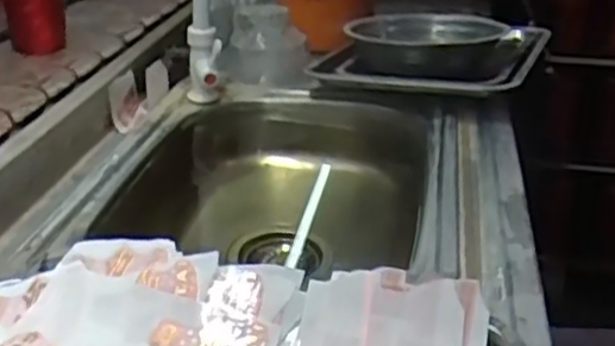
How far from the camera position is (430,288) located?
532mm

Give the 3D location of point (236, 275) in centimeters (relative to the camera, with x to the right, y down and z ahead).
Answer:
(-5.2, 7.4, 56.0)

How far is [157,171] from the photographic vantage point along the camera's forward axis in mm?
964

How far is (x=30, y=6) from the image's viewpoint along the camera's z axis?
1.002m

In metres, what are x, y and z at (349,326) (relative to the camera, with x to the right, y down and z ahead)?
(0.028, 0.102, 0.522)

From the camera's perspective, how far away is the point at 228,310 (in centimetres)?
53.5

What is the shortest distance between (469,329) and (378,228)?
0.943ft

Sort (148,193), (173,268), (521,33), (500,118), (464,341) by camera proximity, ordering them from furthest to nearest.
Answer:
(521,33) → (148,193) → (500,118) → (173,268) → (464,341)

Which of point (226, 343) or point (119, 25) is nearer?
point (226, 343)

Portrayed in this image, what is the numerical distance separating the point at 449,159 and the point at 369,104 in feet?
0.541

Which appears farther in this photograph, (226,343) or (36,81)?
(36,81)

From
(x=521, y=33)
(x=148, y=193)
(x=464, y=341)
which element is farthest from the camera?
(x=521, y=33)

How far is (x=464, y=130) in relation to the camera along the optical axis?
0.866m

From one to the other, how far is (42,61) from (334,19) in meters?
0.406

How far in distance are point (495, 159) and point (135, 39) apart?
0.554 m

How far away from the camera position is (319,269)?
752 millimetres

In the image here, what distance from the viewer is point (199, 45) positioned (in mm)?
908

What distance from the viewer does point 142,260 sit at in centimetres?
57.0

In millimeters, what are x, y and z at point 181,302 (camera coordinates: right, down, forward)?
(-89, 91, 546)

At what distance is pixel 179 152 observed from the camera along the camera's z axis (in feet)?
3.098

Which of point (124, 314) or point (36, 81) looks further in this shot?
point (36, 81)

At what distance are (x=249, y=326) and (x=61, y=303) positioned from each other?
13.7 centimetres
